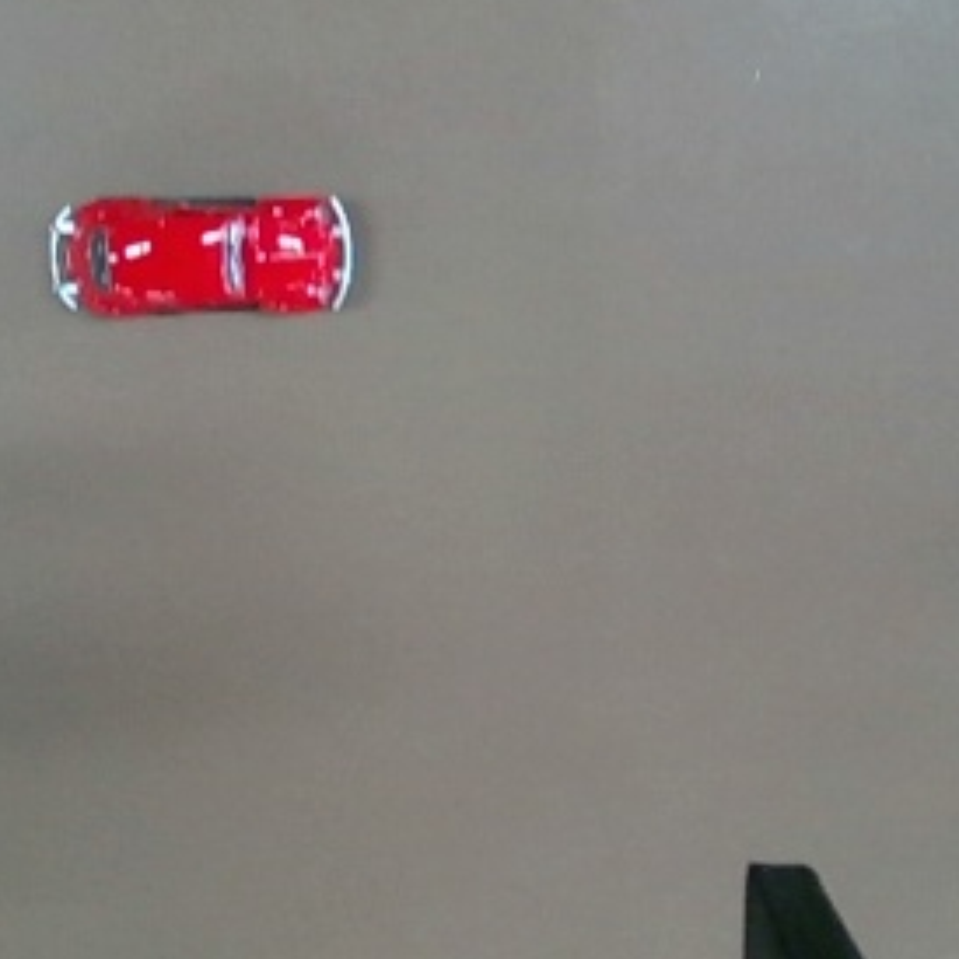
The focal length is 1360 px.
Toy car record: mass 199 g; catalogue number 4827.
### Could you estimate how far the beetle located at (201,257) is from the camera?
51.4 cm

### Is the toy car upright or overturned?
The toy car is upright.

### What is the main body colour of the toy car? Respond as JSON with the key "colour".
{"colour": "red"}

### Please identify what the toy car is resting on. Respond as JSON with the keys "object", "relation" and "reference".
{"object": "toy car", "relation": "on", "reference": "plain grey surface"}

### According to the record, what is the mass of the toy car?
199 g

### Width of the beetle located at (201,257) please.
4.1 cm

